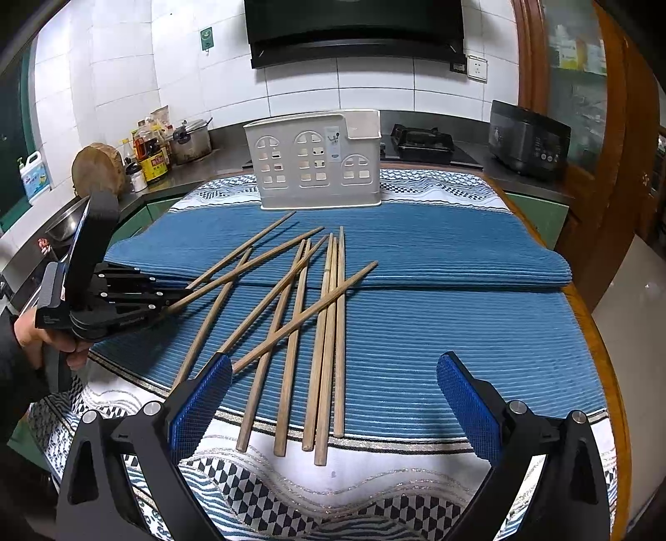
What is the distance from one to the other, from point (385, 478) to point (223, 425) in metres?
0.120

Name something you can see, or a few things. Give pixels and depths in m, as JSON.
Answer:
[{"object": "blue ribbed cloth", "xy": [458, 316], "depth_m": 0.216}]

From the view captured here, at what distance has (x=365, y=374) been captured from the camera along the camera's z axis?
0.185 meters

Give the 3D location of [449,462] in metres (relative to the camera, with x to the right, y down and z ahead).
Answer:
(0.077, 0.118, 0.125)

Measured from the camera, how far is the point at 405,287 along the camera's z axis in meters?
0.250

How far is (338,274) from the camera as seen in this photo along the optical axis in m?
0.252

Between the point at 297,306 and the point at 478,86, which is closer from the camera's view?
the point at 297,306

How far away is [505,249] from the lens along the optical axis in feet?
0.878

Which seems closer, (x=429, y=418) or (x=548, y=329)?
(x=429, y=418)

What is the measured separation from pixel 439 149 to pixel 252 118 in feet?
2.824

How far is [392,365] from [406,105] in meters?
1.127

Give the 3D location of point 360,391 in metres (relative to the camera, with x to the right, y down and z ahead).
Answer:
(0.021, 0.079, 0.175)

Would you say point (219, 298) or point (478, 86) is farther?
point (478, 86)

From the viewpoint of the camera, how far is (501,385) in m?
0.159

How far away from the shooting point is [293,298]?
0.246 metres

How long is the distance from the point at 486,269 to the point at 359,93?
1.037 m

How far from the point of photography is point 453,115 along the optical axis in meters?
0.867

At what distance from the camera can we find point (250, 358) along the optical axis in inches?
7.38
